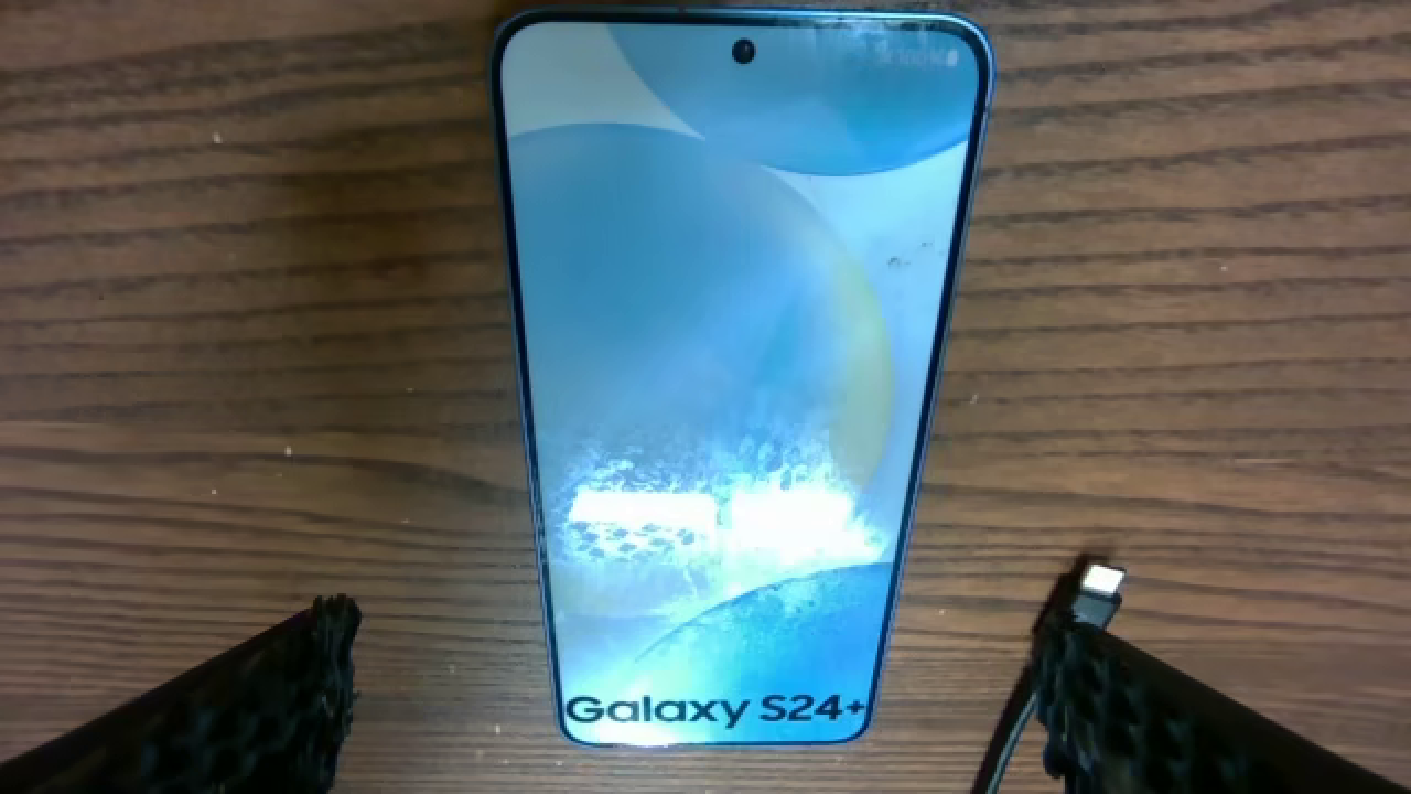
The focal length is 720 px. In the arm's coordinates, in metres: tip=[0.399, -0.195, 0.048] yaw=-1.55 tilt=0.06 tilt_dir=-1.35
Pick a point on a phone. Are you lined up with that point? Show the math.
Phone: at (741, 144)
Spot straight below the gripper: (689, 468)
Offset right in the picture ≈ 0.008 m
Offset up in the picture ≈ 0.060 m
Picture right, in the arm's axes = (cos(yaw), sin(yaw)) = (cos(-1.55), sin(-1.55)) = (0.021, -1.000)
Picture up, in the arm's axes = (-sin(yaw), cos(yaw)) = (1.000, 0.021)
Move = offset right * picture right + offset up * picture up = 0.008 * (0.021, -1.000) + 0.060 * (1.000, 0.021) = (0.060, -0.007) m
New position = tip + move = (0.399, -0.195) + (0.060, -0.007) = (0.459, -0.202) m
Distance to move = sqrt(0.060^2 + (-0.007)^2) = 0.060 m
Lined up (within 0.02 m)? 0.060 >= 0.02, so no
